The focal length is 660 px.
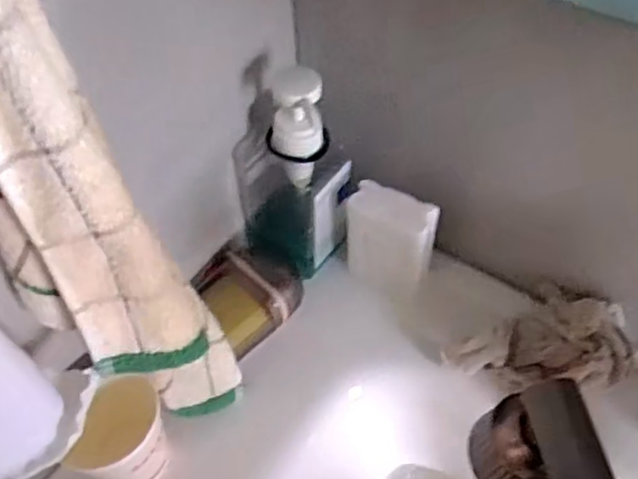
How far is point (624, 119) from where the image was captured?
0.55 metres

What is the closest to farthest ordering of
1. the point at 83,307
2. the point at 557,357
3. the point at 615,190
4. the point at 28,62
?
the point at 28,62
the point at 83,307
the point at 557,357
the point at 615,190

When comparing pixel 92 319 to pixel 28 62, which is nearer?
pixel 28 62

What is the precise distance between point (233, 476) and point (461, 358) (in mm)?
201

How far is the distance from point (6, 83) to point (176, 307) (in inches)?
5.82

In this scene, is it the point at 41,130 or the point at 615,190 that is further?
the point at 615,190

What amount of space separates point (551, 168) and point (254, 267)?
0.896 feet

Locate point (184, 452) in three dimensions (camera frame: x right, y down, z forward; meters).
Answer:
(-0.103, 0.163, 0.505)

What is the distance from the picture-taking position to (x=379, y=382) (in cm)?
58.4

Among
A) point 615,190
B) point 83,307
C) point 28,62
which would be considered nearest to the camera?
point 28,62

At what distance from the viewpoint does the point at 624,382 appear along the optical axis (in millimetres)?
510

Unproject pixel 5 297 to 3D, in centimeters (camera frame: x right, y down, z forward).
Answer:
(-17.5, 3.2, 36.8)

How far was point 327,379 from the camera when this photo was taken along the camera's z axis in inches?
22.62

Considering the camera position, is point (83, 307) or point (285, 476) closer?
point (83, 307)

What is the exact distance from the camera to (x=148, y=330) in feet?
1.18

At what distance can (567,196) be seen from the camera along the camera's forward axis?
0.58m

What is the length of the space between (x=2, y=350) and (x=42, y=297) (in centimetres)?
4.6

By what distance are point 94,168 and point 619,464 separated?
44.3 centimetres

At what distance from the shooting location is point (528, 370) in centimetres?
51.9

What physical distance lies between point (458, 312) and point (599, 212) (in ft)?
0.48

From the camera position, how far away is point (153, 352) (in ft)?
1.21

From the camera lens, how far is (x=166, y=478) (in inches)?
19.43

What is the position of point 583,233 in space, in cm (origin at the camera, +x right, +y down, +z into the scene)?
(23.0, -0.6, 57.4)
